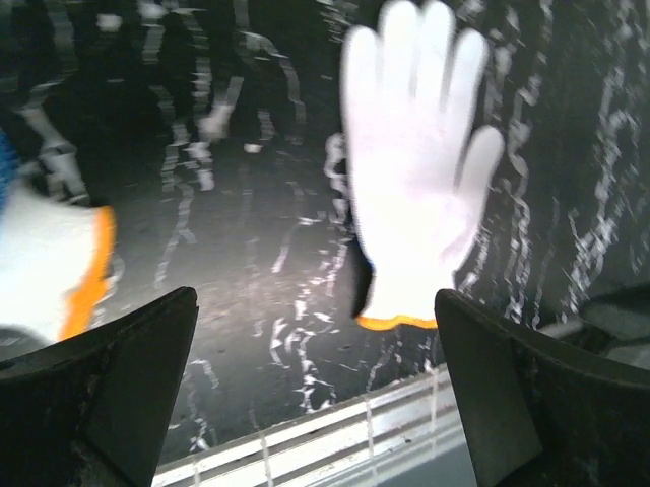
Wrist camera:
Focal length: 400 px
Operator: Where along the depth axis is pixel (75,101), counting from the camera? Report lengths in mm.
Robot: 189 mm.
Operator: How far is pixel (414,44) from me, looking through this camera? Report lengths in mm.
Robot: Roughly 262 mm from the viewpoint.
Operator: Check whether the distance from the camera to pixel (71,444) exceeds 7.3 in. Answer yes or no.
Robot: No.
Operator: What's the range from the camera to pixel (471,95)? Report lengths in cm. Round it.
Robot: That's 30 cm.
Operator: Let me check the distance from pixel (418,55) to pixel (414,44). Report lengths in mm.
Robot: It's about 8 mm.
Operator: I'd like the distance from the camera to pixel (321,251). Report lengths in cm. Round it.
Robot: About 27 cm.
